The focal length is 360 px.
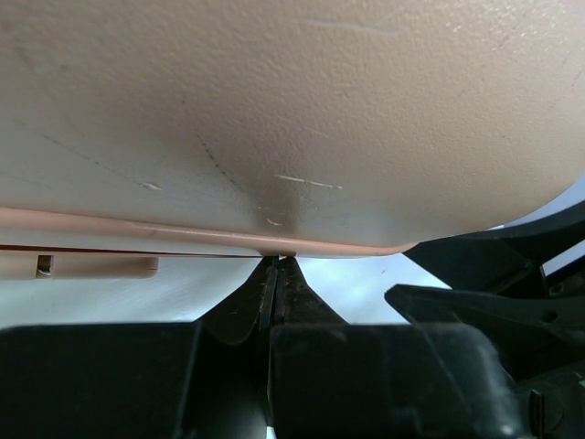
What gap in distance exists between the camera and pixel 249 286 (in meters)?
0.11

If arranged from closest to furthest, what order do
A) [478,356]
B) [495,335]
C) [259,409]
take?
[478,356] → [259,409] → [495,335]

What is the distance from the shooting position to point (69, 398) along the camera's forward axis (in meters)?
0.03

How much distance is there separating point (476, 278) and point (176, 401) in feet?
0.82

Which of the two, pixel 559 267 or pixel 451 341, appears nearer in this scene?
pixel 451 341

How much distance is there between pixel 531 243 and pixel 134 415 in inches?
10.09

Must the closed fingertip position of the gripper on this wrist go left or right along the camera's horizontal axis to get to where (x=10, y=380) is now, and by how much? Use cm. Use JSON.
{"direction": "left", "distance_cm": 1.8}

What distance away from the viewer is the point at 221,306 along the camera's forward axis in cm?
9.1

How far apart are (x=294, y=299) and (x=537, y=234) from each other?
0.20m

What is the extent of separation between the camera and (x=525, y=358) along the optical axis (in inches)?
7.07

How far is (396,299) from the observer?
218 mm

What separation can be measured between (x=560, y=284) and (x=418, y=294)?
91 millimetres

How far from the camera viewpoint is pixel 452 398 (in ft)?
0.09

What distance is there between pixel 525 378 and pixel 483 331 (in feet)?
0.10

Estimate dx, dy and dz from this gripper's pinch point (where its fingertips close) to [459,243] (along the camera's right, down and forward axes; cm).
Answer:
(11.9, -0.3, 9.3)

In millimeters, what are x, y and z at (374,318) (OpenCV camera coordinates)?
(78, 94, 352)

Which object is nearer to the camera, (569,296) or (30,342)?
(30,342)

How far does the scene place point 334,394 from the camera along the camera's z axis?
2.9cm

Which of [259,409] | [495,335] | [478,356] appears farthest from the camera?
[495,335]

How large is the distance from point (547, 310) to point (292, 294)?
0.15 m

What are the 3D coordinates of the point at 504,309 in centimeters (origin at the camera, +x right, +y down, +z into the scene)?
(11.1, 4.6, 18.7)

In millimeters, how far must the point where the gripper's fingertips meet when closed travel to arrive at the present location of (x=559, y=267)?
182

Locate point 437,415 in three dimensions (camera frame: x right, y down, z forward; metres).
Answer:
(0.011, 0.015, 0.028)

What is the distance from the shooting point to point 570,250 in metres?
0.21

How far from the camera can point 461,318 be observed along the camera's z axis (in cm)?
19.6

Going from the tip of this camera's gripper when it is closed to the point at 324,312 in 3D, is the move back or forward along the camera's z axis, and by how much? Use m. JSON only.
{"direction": "back", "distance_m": 0.062}

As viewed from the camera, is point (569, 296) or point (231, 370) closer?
point (231, 370)
